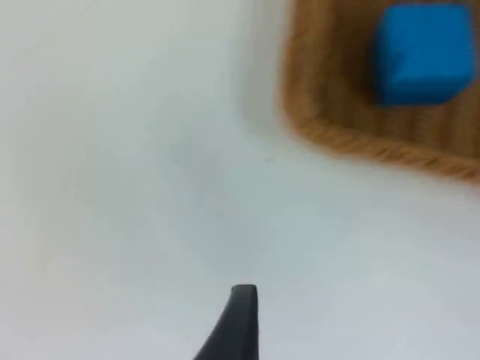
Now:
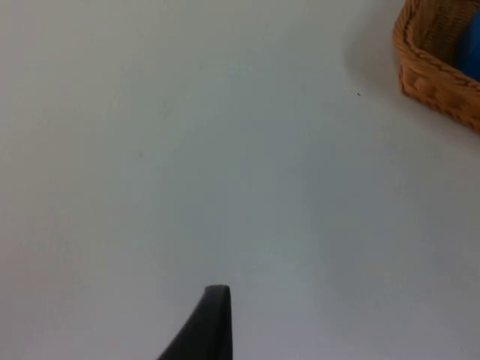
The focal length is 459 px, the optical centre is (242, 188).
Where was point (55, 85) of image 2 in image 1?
out of view
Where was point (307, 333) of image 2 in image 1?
out of view
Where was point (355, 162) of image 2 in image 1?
[292, 246]
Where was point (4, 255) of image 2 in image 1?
out of view
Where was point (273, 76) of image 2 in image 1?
[164, 159]
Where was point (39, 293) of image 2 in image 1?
out of view
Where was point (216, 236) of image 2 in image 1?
out of view
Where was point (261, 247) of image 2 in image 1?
out of view
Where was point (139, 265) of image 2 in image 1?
out of view
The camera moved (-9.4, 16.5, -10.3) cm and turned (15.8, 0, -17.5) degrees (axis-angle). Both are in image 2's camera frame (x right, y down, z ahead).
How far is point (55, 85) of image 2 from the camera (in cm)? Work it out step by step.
Match in image 1: out of view, so can't triangulate
Depth ≈ 42.4 cm
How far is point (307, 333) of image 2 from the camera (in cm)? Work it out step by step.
Match in image 1: out of view, so can't triangulate
Depth ≈ 35.5 cm
